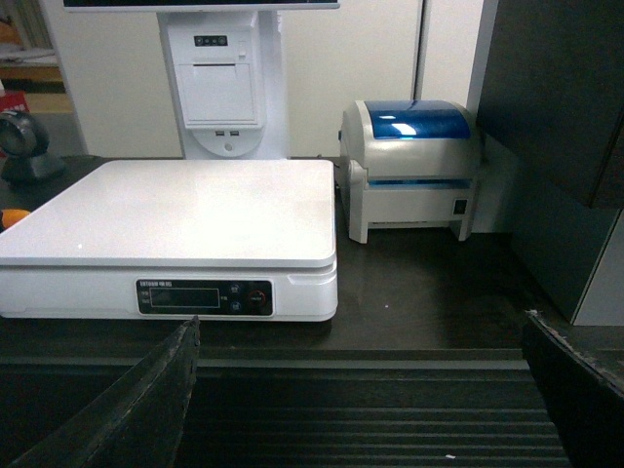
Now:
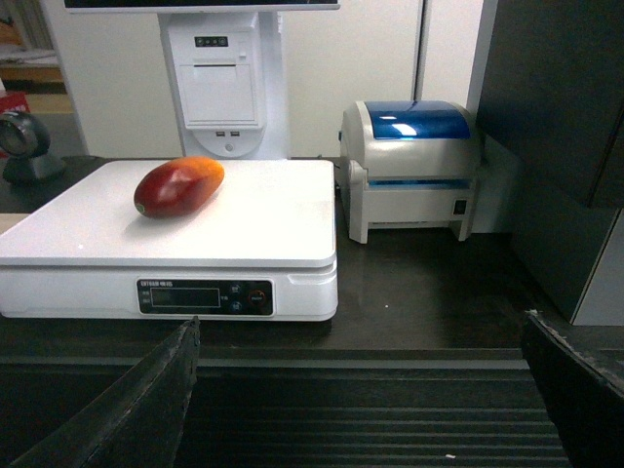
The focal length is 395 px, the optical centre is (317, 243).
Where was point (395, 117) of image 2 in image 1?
[394, 116]
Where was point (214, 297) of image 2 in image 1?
[214, 298]
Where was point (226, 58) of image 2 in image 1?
[226, 58]
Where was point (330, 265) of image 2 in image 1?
[329, 265]
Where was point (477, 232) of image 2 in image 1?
[477, 232]
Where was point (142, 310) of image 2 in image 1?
[142, 310]
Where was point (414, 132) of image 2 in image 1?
[414, 131]
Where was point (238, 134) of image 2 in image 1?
[237, 133]
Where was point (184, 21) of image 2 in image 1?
[184, 20]
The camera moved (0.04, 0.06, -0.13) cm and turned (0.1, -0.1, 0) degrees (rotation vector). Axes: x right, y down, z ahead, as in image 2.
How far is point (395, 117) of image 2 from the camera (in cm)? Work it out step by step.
Match in image 1: (394, 116)
Lens distortion: small
Corrected for the turn = (394, 116) rotated by (-0.1, 0.1, 0) degrees = (395, 117)
Parallax in x = 395 - 395 = 0 px, too small to triangulate
Depth by eye ~ 51.6 cm
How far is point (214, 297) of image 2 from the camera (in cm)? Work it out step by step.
Match in image 1: (214, 298)
Lens distortion: small
Corrected for the turn = (214, 298) rotated by (-0.1, 0.1, 0) degrees = (215, 299)
Parallax in y = 299 - 297 = 2 px, too small to triangulate
Depth by eye ~ 37.9 cm
